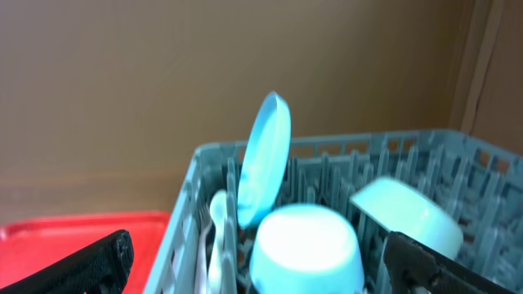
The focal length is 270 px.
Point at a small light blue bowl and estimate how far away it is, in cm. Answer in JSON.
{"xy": [274, 152], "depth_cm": 29.2}
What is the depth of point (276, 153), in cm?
29.2
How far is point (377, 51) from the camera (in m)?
0.574
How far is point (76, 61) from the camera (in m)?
0.536
